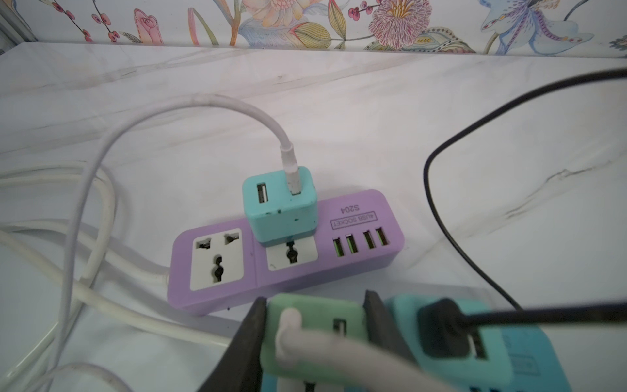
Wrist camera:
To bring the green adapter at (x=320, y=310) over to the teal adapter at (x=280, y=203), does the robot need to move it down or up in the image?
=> up
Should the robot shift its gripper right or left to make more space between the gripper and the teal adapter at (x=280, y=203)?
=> right
